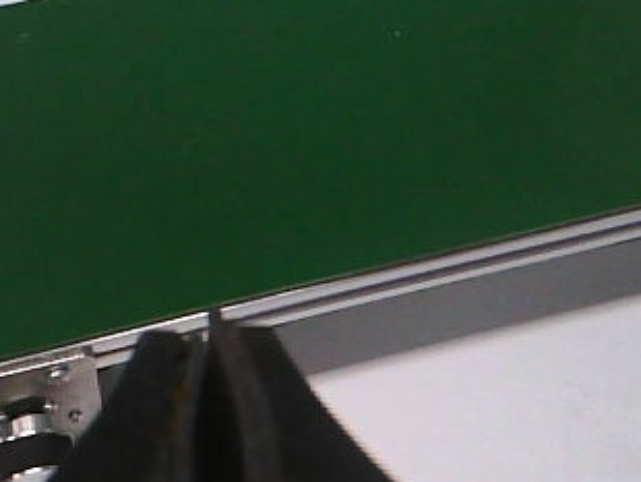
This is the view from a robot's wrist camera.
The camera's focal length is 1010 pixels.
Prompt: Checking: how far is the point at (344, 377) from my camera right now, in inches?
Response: 15.3 inches, roughly.

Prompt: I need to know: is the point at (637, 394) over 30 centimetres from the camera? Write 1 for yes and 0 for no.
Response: 1

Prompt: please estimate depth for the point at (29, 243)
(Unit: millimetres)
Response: I'd say 329 millimetres.

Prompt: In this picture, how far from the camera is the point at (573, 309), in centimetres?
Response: Around 41.2 centimetres.

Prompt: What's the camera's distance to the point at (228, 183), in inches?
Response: Approximately 13.7 inches.

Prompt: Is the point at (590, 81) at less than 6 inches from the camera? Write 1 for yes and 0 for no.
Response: 0

